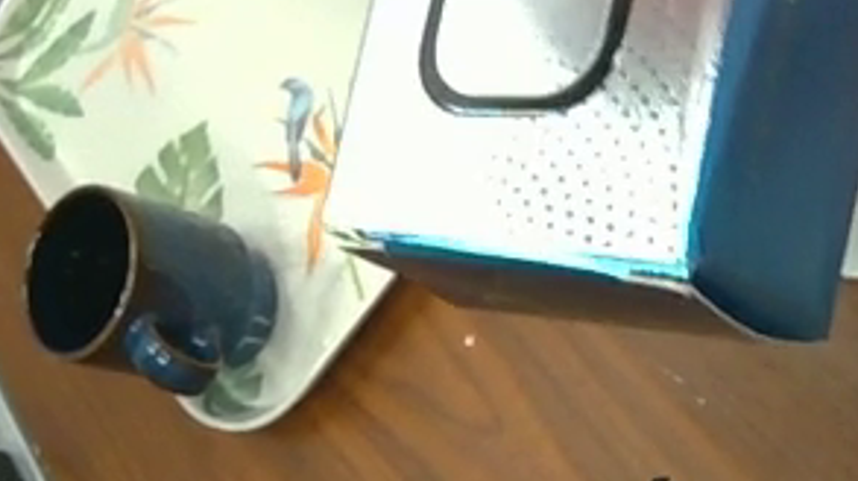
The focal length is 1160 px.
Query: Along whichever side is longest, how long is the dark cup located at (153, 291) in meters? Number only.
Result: 0.095
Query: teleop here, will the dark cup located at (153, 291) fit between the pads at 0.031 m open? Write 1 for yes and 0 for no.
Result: 0
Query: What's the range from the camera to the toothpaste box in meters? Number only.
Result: 0.119
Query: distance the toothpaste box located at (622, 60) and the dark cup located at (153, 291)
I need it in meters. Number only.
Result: 0.292
